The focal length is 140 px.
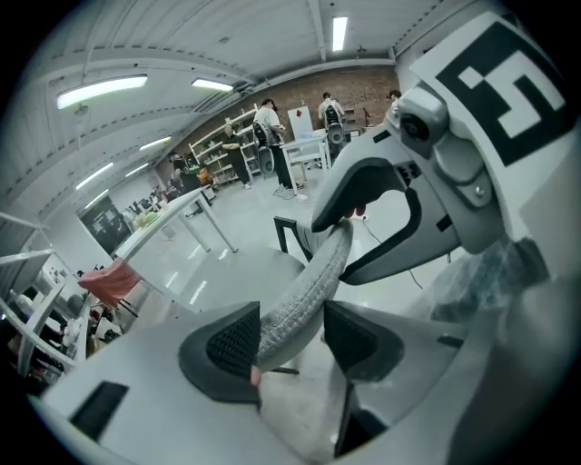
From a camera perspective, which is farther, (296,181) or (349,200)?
(296,181)

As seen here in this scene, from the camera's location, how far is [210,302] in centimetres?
103.3

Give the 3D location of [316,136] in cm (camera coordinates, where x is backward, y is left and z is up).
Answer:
(-154.7, -32.8, 127.0)

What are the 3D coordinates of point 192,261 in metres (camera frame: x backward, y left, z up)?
(-1.598, 1.333, -0.373)

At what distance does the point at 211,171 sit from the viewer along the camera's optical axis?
14.145ft

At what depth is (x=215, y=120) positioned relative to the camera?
11.088 feet

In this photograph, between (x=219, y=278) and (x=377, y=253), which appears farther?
(x=219, y=278)

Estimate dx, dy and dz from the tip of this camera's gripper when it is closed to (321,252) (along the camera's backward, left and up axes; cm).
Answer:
(-0.3, -1.8, 3.7)

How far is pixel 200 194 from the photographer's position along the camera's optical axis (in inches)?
41.22

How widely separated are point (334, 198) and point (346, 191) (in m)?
0.012

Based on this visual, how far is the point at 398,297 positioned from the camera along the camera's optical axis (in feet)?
2.190

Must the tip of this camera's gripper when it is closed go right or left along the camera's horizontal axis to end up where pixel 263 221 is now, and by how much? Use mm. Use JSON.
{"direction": "left", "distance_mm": 382}

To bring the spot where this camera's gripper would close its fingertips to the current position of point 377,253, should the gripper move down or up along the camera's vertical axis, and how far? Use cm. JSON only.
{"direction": "up", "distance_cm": 3.9}

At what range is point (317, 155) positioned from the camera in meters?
1.653

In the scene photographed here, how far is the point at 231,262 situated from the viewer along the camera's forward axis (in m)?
1.365

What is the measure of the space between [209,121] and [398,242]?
5.780 metres

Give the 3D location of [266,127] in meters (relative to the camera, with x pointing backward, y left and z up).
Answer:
(-1.650, 0.355, 1.524)

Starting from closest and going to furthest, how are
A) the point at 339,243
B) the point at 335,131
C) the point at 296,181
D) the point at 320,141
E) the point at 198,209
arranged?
the point at 339,243 < the point at 320,141 < the point at 335,131 < the point at 296,181 < the point at 198,209

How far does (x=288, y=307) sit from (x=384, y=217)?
1.471 m

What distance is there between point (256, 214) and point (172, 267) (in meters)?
1.520

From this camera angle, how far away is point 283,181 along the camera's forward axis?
233.3cm

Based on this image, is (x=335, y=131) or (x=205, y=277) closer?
(x=205, y=277)

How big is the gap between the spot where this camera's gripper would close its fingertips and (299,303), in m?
0.024

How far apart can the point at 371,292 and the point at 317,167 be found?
119.65 inches

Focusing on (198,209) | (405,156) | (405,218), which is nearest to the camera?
(405,156)

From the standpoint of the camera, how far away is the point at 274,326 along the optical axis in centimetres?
8.0

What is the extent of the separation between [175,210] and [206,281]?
2.601 feet
